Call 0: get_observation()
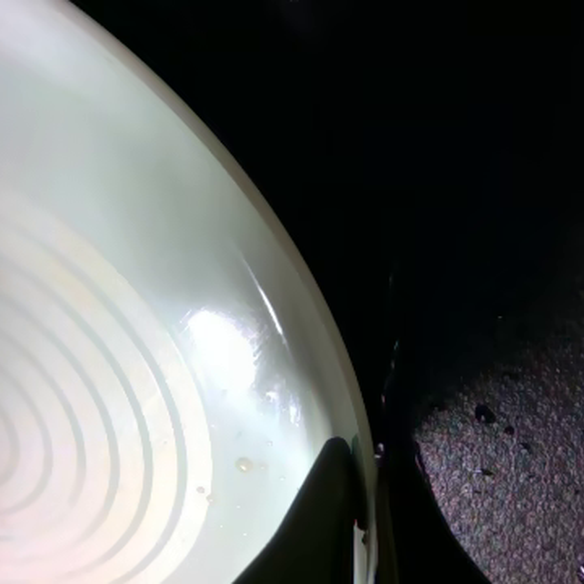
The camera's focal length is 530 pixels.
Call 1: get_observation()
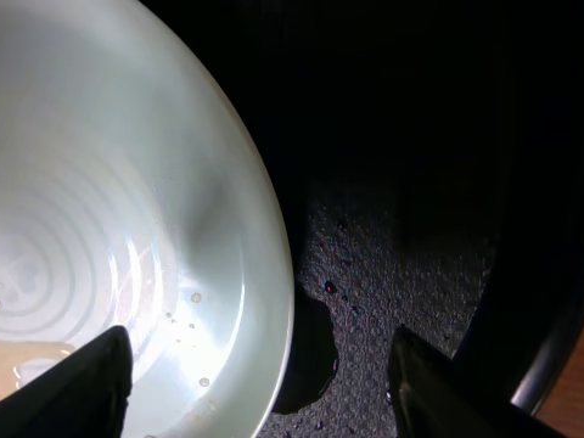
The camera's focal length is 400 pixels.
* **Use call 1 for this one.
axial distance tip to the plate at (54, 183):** 3 cm
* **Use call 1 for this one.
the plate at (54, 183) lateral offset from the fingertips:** 6 cm left
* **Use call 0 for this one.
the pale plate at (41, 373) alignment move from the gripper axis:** 6 cm left and 1 cm up
